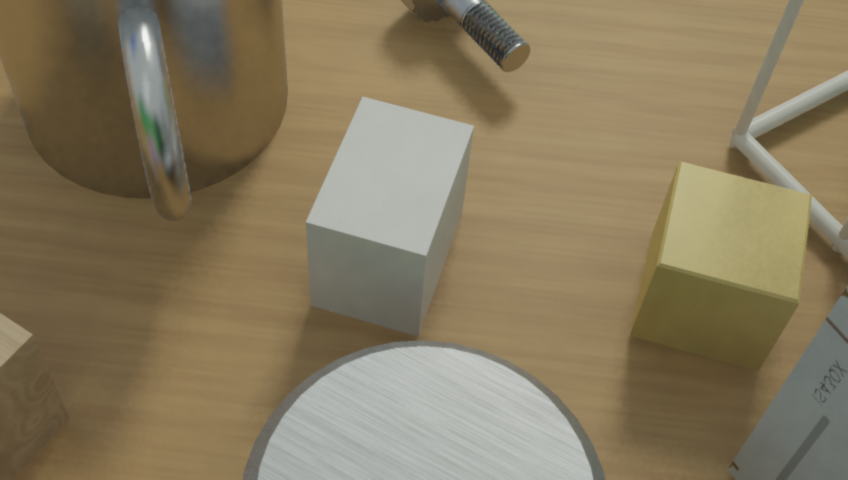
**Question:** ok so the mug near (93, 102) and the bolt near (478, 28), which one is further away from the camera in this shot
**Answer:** The bolt.

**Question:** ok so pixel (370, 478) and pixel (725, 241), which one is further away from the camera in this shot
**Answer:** Pixel (725, 241).

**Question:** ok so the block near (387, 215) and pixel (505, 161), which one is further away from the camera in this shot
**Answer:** Pixel (505, 161).

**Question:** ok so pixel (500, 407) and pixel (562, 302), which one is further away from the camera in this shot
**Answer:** Pixel (562, 302).

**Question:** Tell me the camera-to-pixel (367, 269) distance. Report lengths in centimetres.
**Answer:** 30.3 cm.

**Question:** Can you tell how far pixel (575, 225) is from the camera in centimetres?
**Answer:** 34.8 cm.

